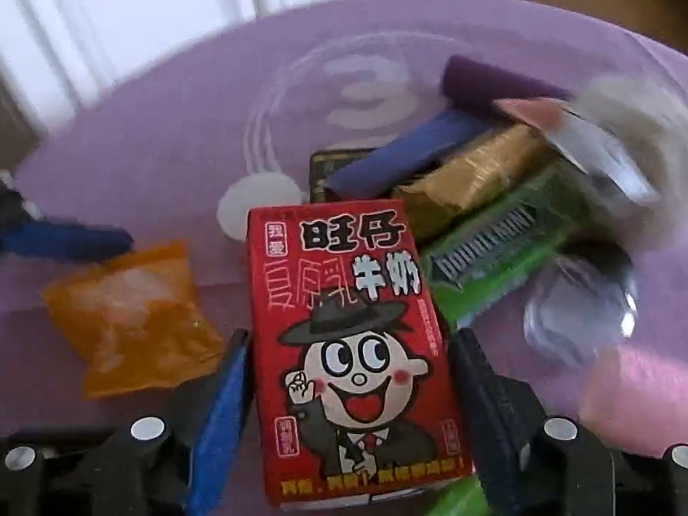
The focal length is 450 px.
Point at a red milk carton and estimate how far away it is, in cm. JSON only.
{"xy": [354, 394], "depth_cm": 9.9}
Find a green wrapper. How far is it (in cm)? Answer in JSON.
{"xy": [492, 253], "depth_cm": 15.8}
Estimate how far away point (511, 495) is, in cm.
6.4
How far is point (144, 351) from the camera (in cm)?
14.8
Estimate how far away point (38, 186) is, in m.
0.24
